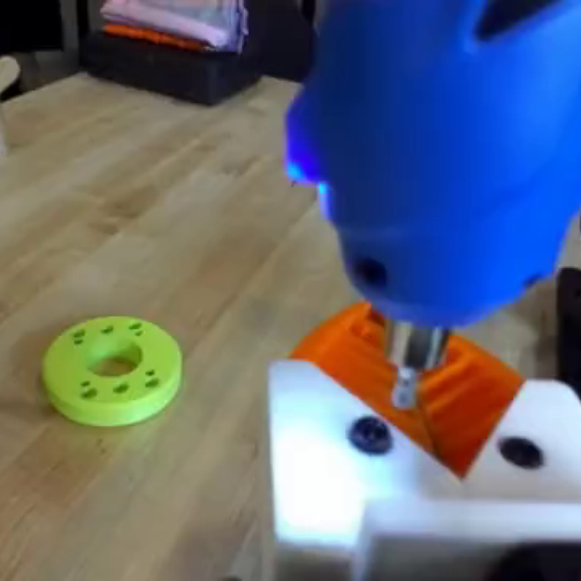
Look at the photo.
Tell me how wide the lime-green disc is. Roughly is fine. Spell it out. Nine centimetres
